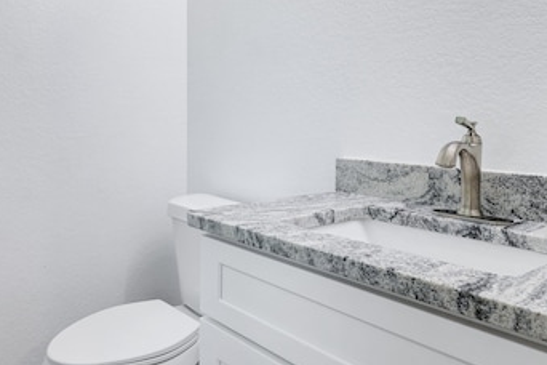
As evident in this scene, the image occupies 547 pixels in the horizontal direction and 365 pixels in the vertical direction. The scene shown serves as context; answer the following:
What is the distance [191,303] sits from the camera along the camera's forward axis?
1694mm

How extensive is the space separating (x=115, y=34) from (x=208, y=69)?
0.40 meters

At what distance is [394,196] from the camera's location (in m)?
1.29

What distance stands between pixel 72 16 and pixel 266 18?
72cm

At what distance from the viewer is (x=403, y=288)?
0.70 meters

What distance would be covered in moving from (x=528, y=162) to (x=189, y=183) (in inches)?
50.6

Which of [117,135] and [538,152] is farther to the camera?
[117,135]

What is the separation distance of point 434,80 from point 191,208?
2.86ft

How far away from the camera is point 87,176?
170 cm

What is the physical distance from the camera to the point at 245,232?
918 mm

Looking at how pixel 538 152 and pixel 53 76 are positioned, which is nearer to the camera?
pixel 538 152

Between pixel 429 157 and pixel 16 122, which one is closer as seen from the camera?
pixel 429 157

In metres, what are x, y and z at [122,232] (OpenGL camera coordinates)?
(-0.61, -0.20, -1.83)

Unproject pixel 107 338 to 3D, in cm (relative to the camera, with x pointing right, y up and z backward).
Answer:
(-49, -45, -136)

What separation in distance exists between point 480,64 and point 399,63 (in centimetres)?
20

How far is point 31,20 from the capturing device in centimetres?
147

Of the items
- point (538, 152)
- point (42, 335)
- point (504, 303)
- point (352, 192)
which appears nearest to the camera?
point (504, 303)

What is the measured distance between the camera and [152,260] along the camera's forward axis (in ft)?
6.36

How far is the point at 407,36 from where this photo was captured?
1.24m

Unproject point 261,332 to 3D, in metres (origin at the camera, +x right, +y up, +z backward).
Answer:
(-0.03, -0.27, -0.92)

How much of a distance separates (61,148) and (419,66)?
4.00ft

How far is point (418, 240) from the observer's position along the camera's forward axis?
1111 millimetres

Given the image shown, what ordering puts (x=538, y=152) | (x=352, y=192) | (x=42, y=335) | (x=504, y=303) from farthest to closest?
1. (x=42, y=335)
2. (x=352, y=192)
3. (x=538, y=152)
4. (x=504, y=303)
